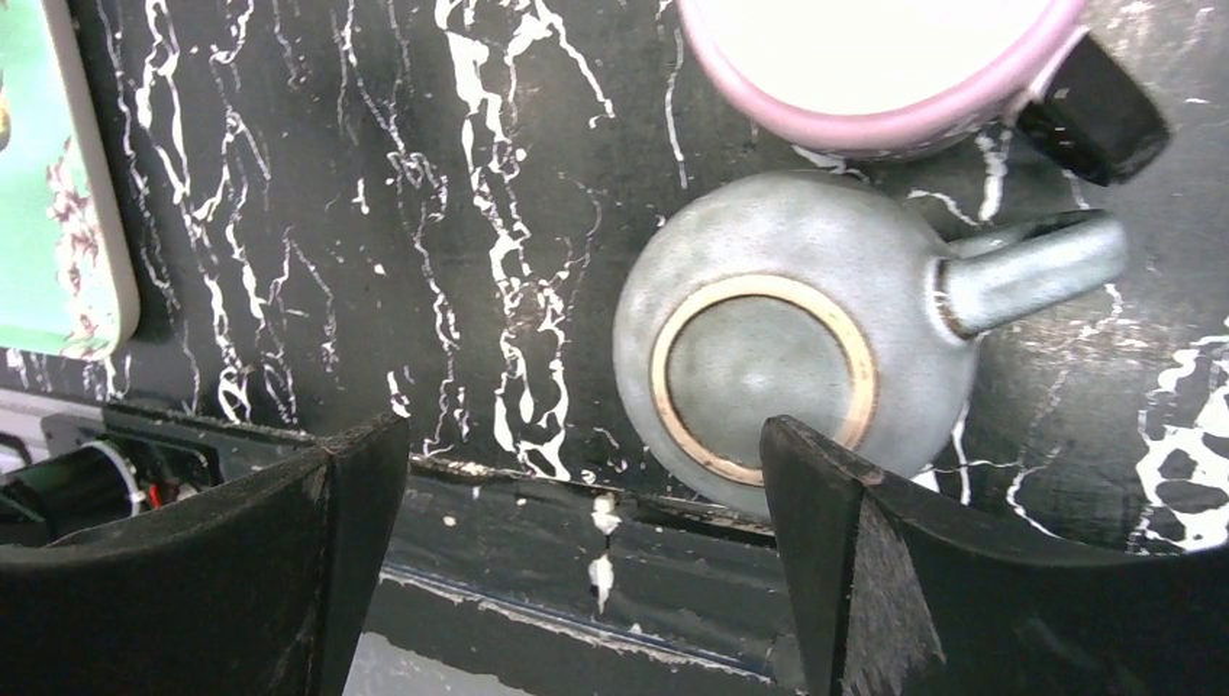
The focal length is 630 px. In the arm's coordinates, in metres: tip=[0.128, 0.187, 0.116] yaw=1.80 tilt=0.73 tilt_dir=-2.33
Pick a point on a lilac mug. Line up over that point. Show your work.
Lilac mug: pixel (873, 79)
Spot straight below the gripper: (626, 396)
Gap right in the image ≈ 0.056 m
Gap up in the image ≈ 0.076 m
Image right, in the arm's axes = (cos(yaw), sin(yaw)) = (cos(1.80), sin(1.80)) = (-0.227, 0.974)
Image up, in the arm's axes = (-sin(yaw), cos(yaw)) = (-0.974, -0.227)
Move = gap right · image right + gap up · image up = 0.056 · (-0.227, 0.974) + 0.076 · (-0.974, -0.227) = (-0.087, 0.037) m
Target = tip + move = (0.128, 0.187) + (-0.087, 0.037) = (0.041, 0.224) m
Length of the move = √((-0.087)² + 0.037²) = 0.095 m
Already lined up (within 0.02 m)? 0.095 ≥ 0.02, so no
